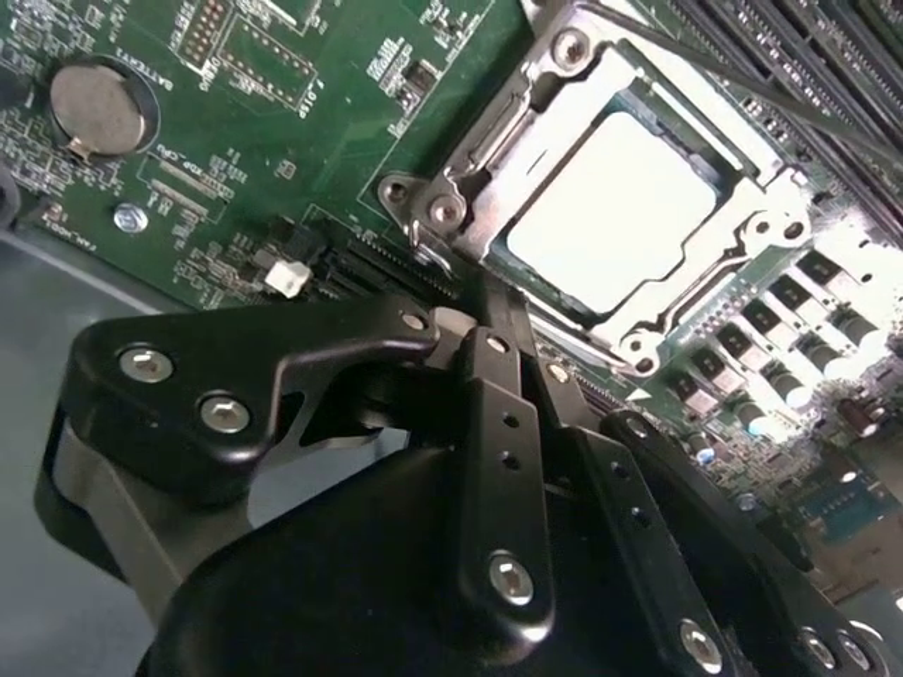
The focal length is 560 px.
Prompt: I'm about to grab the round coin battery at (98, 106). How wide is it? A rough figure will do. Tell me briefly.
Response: About 24mm across.

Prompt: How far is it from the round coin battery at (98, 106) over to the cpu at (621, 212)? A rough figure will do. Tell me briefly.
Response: About 127mm apart.

